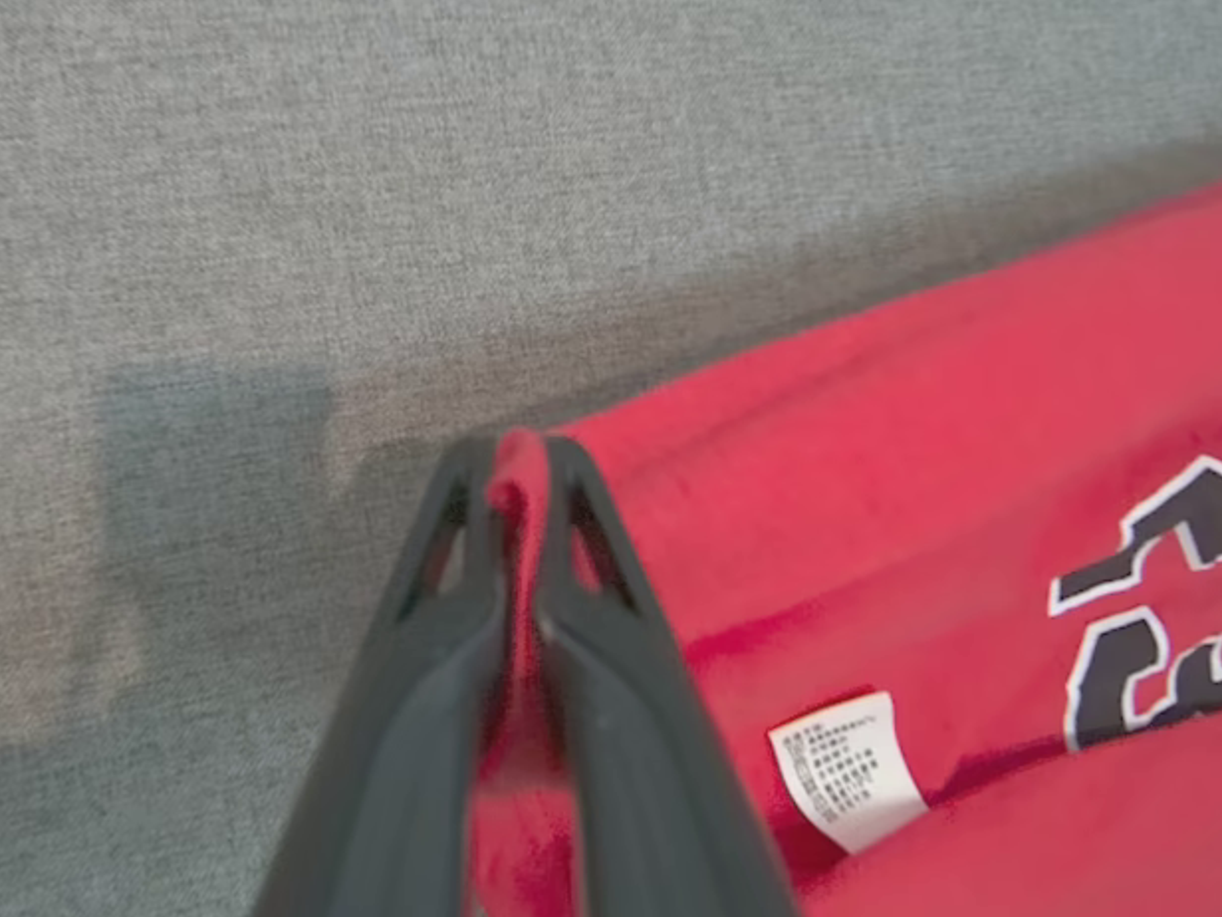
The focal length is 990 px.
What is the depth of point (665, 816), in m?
0.061
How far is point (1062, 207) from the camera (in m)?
0.225
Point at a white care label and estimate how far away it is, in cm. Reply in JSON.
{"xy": [838, 759], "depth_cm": 19.1}
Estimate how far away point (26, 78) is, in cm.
16.1
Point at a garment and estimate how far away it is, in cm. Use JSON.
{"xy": [1155, 485], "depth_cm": 21.9}
